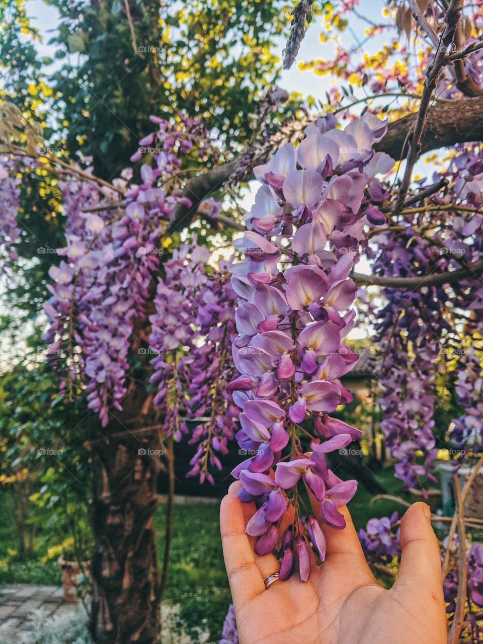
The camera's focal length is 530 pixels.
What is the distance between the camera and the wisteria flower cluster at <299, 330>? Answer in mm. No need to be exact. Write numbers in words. Three hundred thirteen millimetres
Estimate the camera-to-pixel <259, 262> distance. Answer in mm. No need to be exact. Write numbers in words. Three hundred sixteen millimetres
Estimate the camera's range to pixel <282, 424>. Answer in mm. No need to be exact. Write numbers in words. Two hundred eighty millimetres
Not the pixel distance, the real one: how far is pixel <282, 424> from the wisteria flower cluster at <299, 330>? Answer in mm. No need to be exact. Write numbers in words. Sixty-one millimetres
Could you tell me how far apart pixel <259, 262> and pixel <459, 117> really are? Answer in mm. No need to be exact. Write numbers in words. Two hundred fifty-four millimetres
